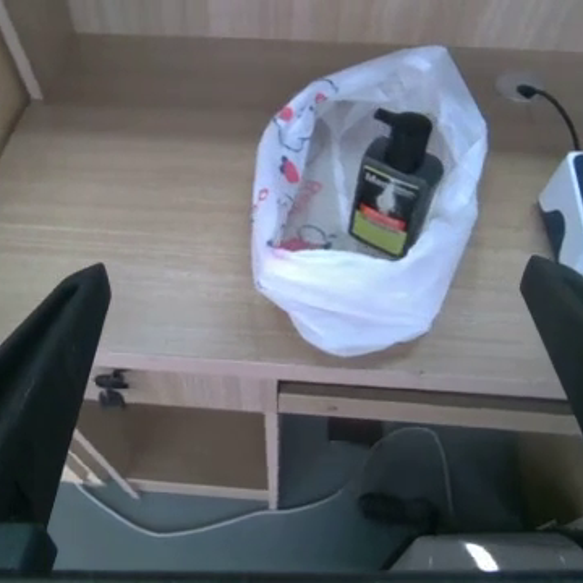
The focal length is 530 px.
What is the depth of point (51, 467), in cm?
9.6
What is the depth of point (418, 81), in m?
0.563
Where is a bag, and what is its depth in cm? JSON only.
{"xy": [358, 300], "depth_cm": 39.5}
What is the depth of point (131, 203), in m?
0.537
